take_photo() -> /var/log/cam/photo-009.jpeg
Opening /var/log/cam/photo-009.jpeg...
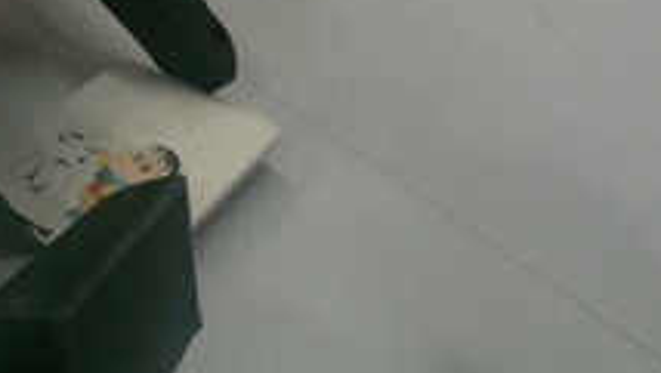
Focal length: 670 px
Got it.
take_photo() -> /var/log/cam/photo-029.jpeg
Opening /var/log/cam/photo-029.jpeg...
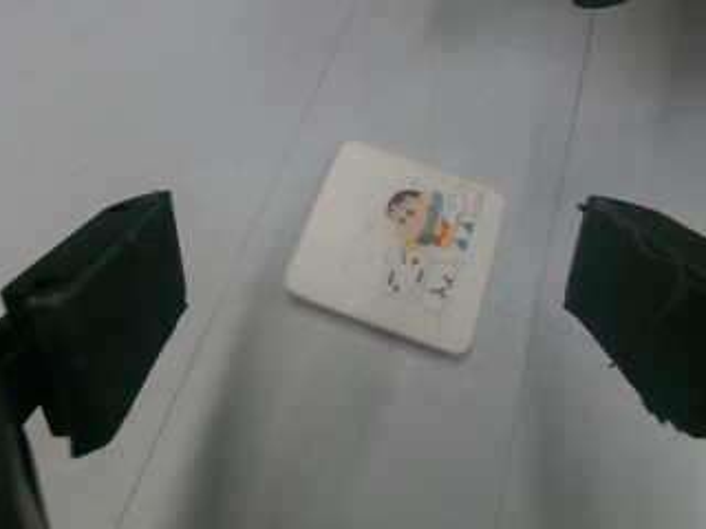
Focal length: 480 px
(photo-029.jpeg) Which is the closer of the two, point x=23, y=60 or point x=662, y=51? point x=23, y=60
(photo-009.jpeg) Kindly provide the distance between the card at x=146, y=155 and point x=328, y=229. 0.048 m
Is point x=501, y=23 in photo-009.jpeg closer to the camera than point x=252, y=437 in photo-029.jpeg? no
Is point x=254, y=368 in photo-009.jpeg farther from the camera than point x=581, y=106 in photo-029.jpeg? no
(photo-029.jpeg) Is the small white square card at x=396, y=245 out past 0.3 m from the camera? no
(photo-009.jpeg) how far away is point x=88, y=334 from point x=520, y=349 0.102 m
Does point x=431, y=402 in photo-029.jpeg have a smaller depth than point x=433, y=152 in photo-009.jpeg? yes
